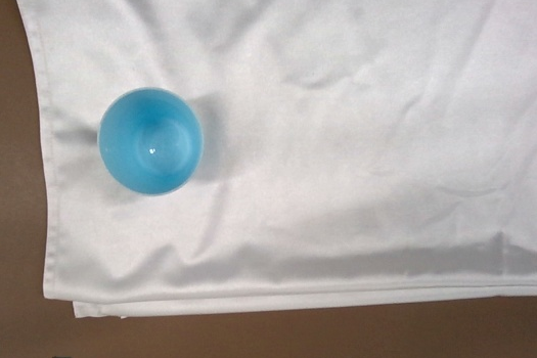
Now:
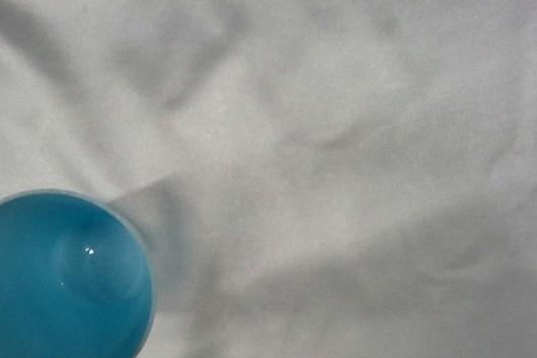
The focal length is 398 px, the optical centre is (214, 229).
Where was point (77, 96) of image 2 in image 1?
[159, 36]
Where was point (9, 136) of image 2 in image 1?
[114, 57]
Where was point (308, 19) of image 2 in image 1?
[309, 3]
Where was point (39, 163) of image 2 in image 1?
[131, 77]
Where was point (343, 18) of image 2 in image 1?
[330, 5]
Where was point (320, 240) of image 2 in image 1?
[299, 144]
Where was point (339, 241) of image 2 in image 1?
[310, 146]
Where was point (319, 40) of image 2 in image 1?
[314, 17]
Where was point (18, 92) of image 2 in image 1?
[122, 29]
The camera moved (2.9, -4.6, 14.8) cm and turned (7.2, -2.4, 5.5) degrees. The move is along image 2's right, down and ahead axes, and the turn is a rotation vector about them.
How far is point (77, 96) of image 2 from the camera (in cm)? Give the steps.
Match in image 1: (159, 36)
Lens distortion: small
Corrected for the turn = (159, 36) rotated by (-7.2, 2.4, -5.5) degrees = (163, 100)
Disparity in x = 163 − 77 = 86 px
Pixels from centre = 163 − 214 = -51 px
Depth = (focal length × move right − pixels from centre × move ahead) / disparity = (398 × 2.9 − (-51) × 14.8) / 86 = (1154.2 − (-754.8)) / 86 = 1909 / 86 = 22.2 cm
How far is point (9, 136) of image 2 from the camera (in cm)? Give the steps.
Match in image 1: (114, 57)
Lens distortion: small
Corrected for the turn = (114, 57) rotated by (-7.2, 2.4, -5.5) degrees = (123, 124)
Disparity in x = 123 − 9 = 114 px
Pixels from centre = 123 − 214 = -91 px
Depth = (focal length × move right − pixels from centre × move ahead) / disparity = (398 × 2.9 − (-91) × 14.8) / 114 = (1154.2 − (-1346.8)) / 114 = 2501 / 114 = 21.9 cm
